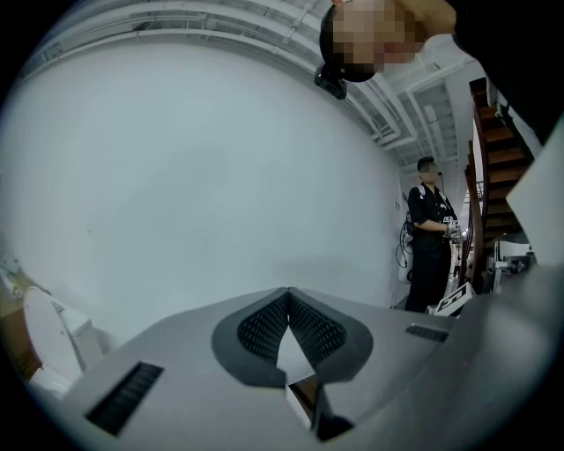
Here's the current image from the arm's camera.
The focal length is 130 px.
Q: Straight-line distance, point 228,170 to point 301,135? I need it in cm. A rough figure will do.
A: It comes to 55 cm.
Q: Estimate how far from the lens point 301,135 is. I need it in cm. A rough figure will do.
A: Approximately 78 cm.
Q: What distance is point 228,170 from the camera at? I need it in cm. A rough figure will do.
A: 56 cm, roughly.
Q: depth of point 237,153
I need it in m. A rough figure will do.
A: Maybe 0.58 m.
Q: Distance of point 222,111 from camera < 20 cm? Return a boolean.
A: False
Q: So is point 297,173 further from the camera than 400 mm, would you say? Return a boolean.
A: True
